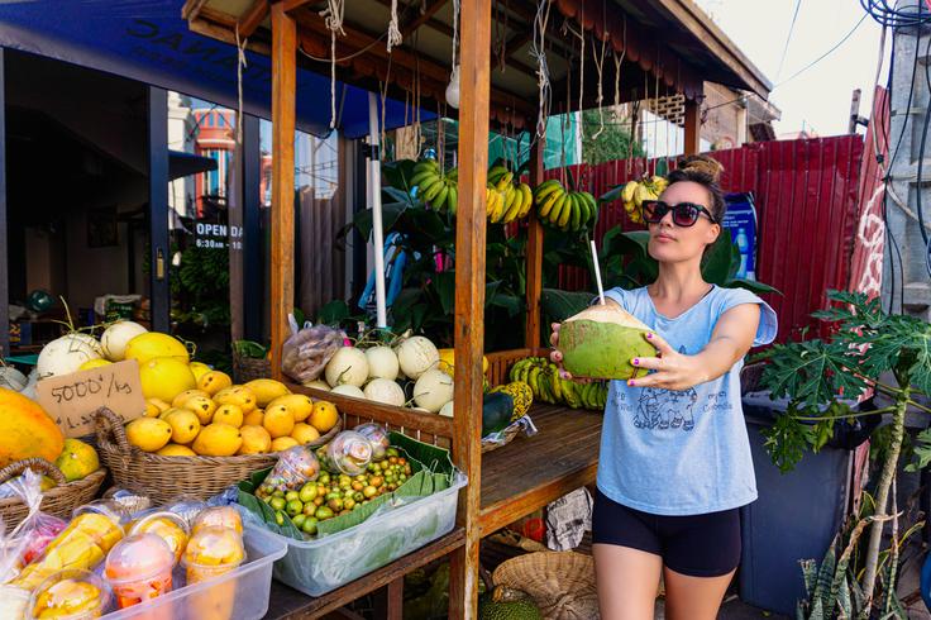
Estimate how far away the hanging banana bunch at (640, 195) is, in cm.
352.5
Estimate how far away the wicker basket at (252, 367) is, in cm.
271.3
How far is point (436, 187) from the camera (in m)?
3.28
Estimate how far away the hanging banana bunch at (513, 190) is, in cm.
325.2
